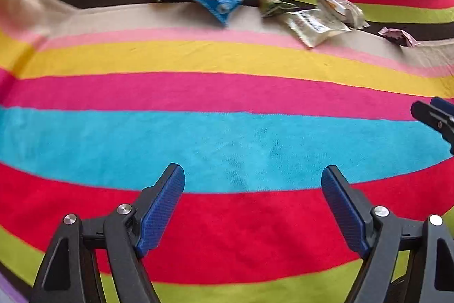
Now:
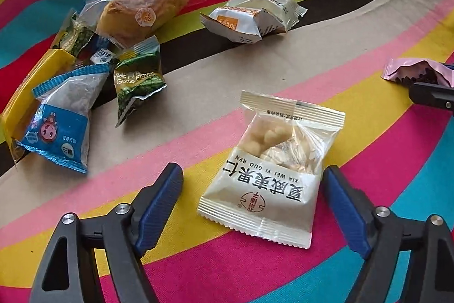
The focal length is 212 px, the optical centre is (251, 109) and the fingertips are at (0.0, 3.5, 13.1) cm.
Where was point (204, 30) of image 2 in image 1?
[312, 5]
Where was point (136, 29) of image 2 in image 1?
out of view
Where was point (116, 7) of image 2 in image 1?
out of view
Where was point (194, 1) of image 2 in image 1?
out of view
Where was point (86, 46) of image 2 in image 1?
out of view
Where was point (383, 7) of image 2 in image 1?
[416, 47]
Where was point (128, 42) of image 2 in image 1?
out of view
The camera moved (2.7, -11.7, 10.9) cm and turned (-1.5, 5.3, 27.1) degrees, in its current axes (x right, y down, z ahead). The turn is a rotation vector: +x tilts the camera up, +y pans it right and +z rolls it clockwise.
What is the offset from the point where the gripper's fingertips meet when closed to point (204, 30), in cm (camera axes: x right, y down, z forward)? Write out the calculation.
Same point in image 1: (312, 5)
Lens distortion: too large to triangulate
Depth by eye ≈ 19.6 cm
Right of the camera ≈ -4.7 cm
Down from the camera ≈ -7.8 cm
Offset = (right, down, depth) - fingertips = (-4.7, -7.8, 19.6) - (0.0, 3.5, 13.1) = (-4.7, -11.3, 6.5) cm
Would closing now pinch that exact spot? no
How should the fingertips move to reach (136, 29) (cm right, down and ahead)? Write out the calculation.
Same point in image 1: out of view, so can't triangulate
Depth by eye ≈ 14.7 cm
Right of the camera ≈ -9.5 cm
Down from the camera ≈ -6.6 cm
Offset = (right, down, depth) - fingertips = (-9.5, -6.6, 14.7) - (0.0, 3.5, 13.1) = (-9.5, -10.1, 1.6) cm
Would closing now pinch that exact spot? no
